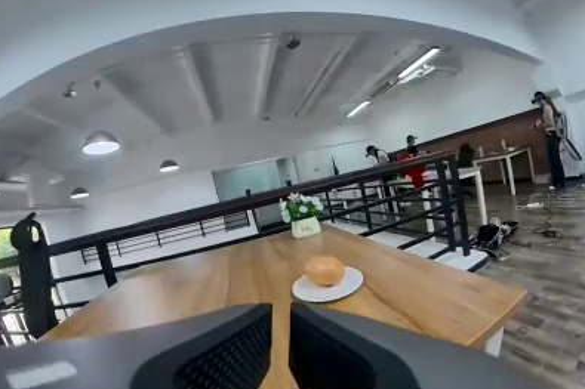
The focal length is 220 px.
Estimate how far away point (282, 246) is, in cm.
88.0
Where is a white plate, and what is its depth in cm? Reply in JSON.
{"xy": [305, 292], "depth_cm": 43.9}
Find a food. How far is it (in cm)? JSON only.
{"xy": [323, 269], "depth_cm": 43.8}
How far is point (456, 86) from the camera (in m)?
3.660
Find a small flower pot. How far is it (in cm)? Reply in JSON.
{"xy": [302, 228], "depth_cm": 92.3}
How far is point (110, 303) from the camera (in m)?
0.554
